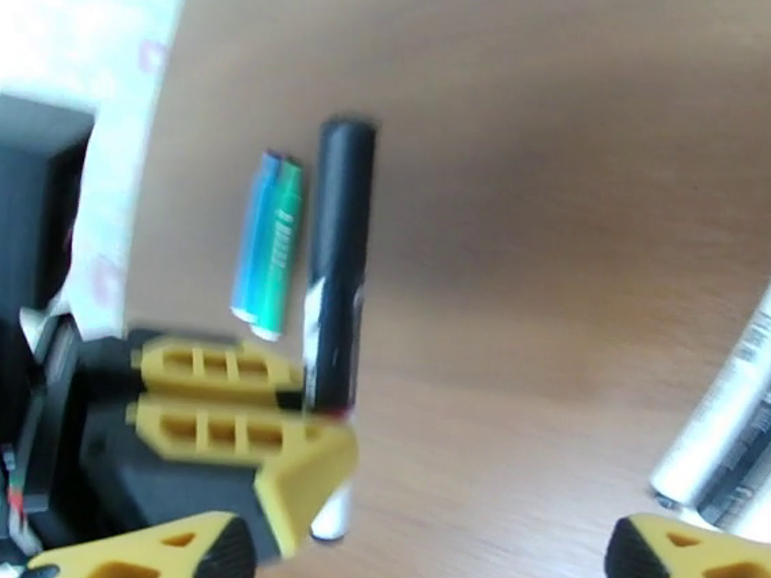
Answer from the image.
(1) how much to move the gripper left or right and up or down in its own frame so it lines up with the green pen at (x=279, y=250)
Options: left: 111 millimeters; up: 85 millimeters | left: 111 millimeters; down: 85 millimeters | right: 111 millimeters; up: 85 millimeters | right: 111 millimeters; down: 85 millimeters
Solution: left: 111 millimeters; down: 85 millimeters
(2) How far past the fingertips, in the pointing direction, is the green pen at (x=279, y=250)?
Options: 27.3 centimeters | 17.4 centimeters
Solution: 27.3 centimeters
